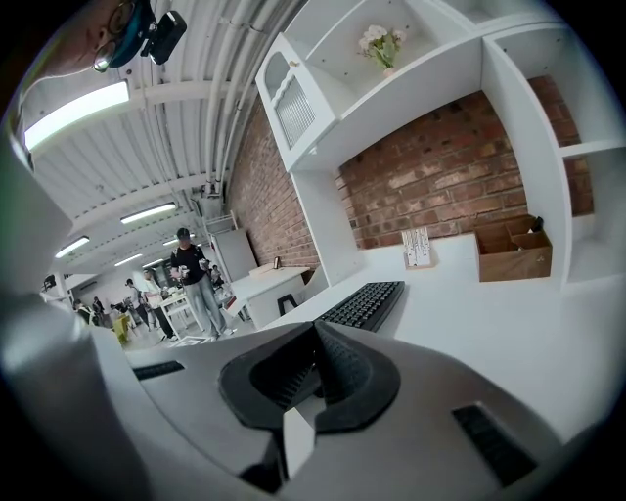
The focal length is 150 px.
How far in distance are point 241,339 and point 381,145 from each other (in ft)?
2.457

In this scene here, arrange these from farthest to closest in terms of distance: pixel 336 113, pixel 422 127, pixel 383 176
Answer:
1. pixel 383 176
2. pixel 422 127
3. pixel 336 113

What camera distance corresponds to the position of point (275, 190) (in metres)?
1.329

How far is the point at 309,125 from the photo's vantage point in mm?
398

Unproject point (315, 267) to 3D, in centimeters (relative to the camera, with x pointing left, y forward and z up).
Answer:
(-1.1, 122.5, -15.3)

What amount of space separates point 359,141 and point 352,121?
5.36 inches

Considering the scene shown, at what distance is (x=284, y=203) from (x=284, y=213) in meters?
0.104

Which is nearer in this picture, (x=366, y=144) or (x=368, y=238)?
(x=366, y=144)

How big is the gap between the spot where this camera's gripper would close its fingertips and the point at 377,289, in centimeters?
32.8

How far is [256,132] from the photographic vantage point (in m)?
1.264

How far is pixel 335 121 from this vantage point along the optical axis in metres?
0.327

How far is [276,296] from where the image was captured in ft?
3.486

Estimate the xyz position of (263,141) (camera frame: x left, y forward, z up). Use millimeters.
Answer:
(493, 1216, 1053)

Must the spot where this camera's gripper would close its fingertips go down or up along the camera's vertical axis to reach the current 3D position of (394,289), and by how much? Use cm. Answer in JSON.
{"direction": "down", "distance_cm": 5.2}

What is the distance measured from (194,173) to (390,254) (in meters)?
3.627

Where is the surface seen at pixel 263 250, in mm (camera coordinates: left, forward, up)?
(763, 2168, -11)

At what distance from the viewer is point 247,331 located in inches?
79.72

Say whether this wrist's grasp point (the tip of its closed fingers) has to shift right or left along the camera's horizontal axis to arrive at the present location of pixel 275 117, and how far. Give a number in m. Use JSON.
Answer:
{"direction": "left", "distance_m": 0.158}

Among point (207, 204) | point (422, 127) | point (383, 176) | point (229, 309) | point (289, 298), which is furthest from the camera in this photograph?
point (207, 204)

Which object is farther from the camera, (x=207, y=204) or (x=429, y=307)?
(x=207, y=204)

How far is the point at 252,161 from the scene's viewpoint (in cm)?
152.8

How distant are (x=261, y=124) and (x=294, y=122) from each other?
112.6cm

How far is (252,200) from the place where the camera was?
6.152 ft

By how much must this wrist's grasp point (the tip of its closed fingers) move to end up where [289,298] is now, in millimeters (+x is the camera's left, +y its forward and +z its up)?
(183, 974, -323)

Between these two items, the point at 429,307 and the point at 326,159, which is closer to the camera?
the point at 429,307

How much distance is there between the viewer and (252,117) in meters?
1.233

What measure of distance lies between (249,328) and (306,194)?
2359mm
